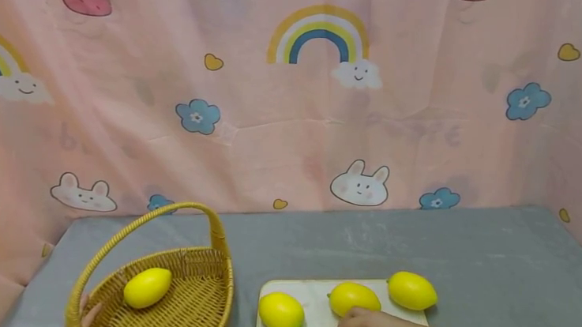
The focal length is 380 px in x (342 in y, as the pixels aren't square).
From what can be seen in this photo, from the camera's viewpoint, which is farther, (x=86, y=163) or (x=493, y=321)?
(x=86, y=163)

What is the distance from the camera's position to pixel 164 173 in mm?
766

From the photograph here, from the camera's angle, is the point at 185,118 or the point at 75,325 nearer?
the point at 75,325

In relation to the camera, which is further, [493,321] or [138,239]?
[138,239]

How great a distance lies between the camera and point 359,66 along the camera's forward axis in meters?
0.662

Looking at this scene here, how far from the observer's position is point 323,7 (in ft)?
1.991

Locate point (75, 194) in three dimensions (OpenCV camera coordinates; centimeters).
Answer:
(-43.6, 6.8, 78.7)

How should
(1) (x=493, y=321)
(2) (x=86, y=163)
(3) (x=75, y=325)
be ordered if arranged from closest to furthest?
(3) (x=75, y=325)
(1) (x=493, y=321)
(2) (x=86, y=163)

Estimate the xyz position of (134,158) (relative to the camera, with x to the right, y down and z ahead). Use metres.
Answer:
(-0.299, -0.012, 0.735)

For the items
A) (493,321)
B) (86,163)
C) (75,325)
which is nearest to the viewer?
(75,325)

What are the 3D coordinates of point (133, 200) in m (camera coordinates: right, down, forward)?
(-0.324, 0.082, 0.803)

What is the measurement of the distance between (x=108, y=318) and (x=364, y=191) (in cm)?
51.6

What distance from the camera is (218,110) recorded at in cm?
68.3

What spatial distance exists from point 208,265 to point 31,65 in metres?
0.476

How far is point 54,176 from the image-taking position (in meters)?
0.760

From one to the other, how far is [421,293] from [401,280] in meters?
0.034

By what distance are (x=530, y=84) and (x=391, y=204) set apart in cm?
36.6

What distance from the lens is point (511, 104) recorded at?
689 mm

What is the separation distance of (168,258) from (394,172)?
462 mm

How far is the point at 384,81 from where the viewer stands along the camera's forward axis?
68.0cm

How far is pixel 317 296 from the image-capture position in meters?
0.653

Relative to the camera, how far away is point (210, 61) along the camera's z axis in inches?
25.16

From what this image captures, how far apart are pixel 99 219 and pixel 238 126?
0.382 metres
